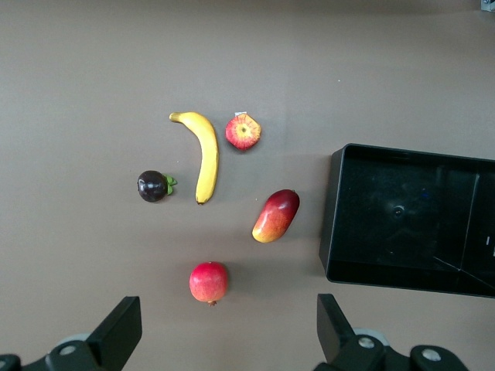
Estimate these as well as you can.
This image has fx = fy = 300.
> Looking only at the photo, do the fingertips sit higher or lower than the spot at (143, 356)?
higher
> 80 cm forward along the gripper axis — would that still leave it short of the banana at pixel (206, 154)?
no
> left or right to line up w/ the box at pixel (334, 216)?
right
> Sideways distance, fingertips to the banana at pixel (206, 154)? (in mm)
left: 76 mm
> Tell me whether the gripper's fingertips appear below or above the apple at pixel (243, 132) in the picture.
below
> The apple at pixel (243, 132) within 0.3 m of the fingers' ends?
no
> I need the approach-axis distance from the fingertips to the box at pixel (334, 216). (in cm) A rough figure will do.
roughly 36 cm
